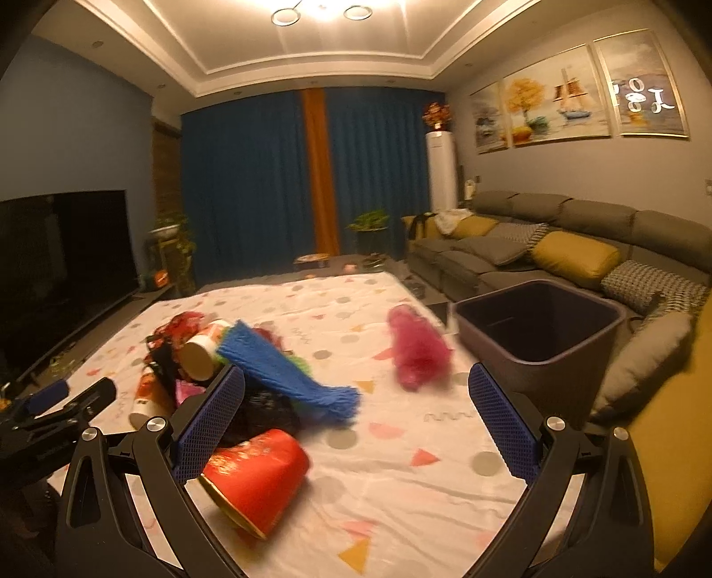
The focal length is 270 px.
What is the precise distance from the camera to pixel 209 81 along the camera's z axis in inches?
87.66

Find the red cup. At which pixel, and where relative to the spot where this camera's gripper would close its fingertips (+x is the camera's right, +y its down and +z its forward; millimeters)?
[258,475], offset (-71, 99, 31)

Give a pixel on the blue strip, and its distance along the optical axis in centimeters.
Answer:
(289, 373), 28.9 centimeters

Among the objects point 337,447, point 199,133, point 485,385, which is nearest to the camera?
point 485,385

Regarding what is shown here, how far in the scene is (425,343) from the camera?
1.080 ft

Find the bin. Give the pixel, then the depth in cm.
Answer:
(538,338), 44.6 cm

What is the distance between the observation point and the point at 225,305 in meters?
0.651

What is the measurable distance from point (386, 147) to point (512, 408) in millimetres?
3677

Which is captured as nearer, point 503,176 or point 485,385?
point 485,385

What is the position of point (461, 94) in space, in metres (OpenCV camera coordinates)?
(1.383, -2.540, 2.699)

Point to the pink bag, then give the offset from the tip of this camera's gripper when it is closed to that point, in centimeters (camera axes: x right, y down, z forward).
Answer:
(416, 347), offset (7.7, 3.4, 20.7)

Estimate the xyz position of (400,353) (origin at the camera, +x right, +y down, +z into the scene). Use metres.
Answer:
(0.060, 0.081, 0.348)

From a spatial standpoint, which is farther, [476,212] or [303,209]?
[303,209]

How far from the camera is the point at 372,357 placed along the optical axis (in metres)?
0.396

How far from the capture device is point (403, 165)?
3.303 m

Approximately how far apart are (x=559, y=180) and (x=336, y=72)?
2635 mm

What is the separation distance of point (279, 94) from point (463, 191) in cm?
273.4

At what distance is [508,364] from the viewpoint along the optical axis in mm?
265

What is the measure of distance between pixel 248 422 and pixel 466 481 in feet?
0.660

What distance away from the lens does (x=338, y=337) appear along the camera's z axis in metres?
0.463

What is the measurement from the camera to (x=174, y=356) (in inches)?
9.58
